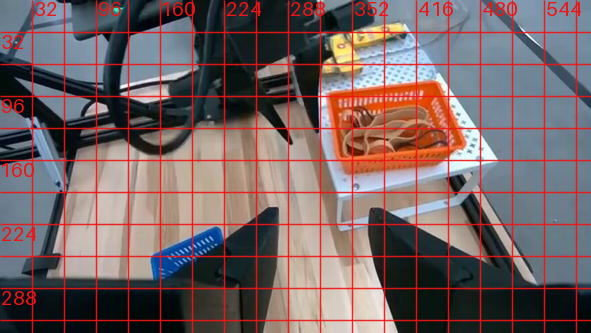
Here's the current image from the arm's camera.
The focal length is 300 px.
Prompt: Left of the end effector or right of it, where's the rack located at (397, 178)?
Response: From what I can see, right.

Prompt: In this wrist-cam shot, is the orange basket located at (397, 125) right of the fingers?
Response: yes

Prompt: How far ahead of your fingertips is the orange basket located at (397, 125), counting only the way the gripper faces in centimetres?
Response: 31.5 centimetres.

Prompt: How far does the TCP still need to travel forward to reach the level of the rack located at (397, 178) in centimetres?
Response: Looks like 27.3 centimetres.

